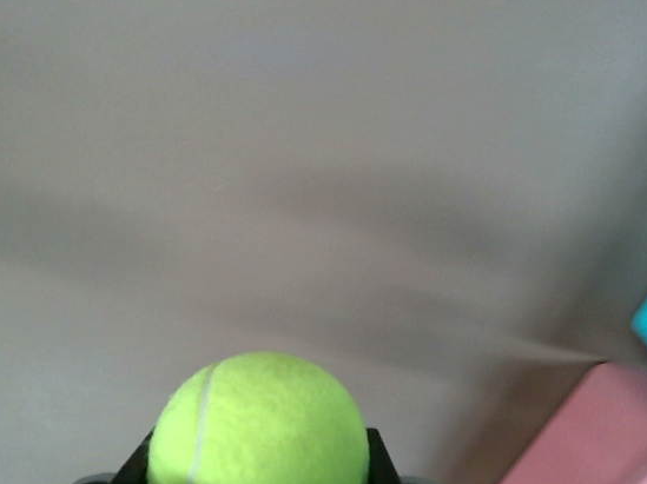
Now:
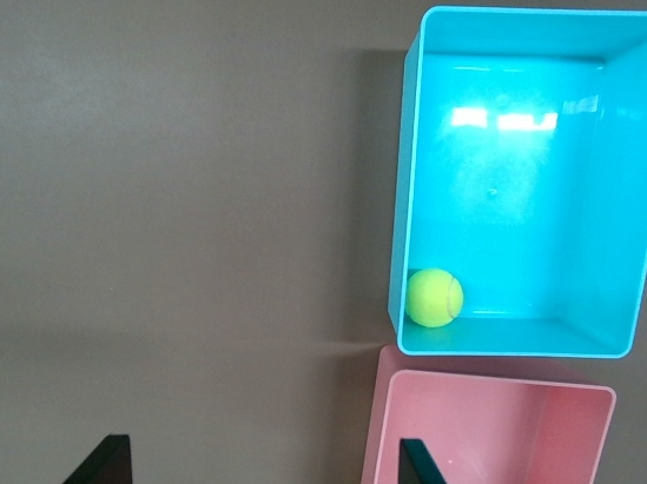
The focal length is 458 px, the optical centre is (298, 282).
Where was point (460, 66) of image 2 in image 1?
out of view
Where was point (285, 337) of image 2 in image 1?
[279, 330]
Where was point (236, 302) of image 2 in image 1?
[228, 261]
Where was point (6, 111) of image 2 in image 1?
out of view
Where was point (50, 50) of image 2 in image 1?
out of view
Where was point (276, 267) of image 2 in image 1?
[305, 235]
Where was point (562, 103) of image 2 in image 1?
out of view
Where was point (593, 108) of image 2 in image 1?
out of view
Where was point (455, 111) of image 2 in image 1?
out of view
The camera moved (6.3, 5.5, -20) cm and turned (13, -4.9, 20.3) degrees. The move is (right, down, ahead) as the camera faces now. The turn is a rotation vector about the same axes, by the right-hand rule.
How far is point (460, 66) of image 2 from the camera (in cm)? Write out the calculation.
Match in image 1: out of view, so can't triangulate
Depth ~ 50.6 cm
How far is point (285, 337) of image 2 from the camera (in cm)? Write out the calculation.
Match in image 1: (279, 330)
Lens distortion: small
Corrected for the turn = (279, 330) rotated by (-13, 4.9, -20.3) degrees = (355, 434)
Shift in y = 434 - 337 = 97 px
Pixels from centre = 434 - 282 = 152 px
Depth = (focal length * move down - pixels from centre * move ahead) / shift = (458 * 5.5 - 152 * (-20)) / 97 = (2519 - (-3040)) / 97 = 5559 / 97 = 57.3 cm
